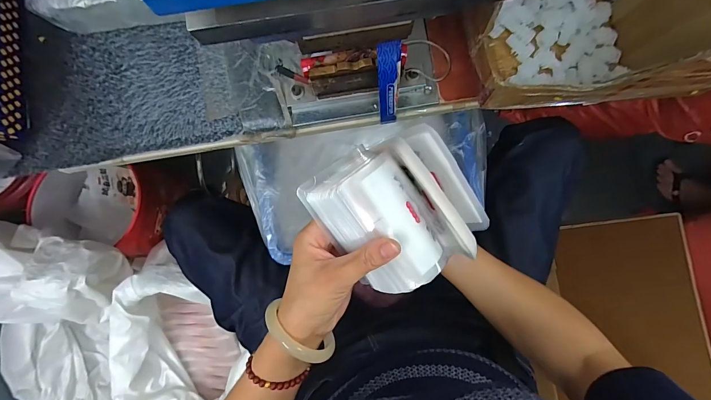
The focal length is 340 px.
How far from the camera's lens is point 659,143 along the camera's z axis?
3.407 ft

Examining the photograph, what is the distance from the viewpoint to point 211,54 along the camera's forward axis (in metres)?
0.422

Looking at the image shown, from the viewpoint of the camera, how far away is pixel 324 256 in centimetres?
28.2

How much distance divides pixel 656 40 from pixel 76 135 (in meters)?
0.667

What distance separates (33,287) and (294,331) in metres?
0.628

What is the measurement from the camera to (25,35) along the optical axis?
1.377ft

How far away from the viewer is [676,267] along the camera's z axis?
0.643 m

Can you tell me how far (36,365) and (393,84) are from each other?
45.66 inches

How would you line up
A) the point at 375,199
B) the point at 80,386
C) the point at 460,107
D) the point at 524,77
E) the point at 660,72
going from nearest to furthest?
the point at 375,199 → the point at 660,72 → the point at 524,77 → the point at 460,107 → the point at 80,386

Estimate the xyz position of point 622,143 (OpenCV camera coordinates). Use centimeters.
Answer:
(89.6, -18.8, 113.1)

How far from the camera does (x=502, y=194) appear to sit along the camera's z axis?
547mm

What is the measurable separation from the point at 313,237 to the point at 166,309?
783mm

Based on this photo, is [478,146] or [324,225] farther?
[478,146]

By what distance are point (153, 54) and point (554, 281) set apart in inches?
44.26

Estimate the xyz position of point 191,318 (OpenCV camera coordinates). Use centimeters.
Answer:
(-41.3, 30.0, 84.6)

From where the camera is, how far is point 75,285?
0.618m

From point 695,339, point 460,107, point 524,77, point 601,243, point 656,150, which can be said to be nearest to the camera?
point 524,77

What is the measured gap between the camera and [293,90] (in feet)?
1.325

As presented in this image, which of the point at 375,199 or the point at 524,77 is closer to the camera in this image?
the point at 375,199

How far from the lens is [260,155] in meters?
0.559

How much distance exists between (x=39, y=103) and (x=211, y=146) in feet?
0.703

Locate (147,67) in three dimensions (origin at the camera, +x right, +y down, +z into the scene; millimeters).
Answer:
(-261, -166, 424)

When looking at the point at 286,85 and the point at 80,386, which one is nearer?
the point at 286,85
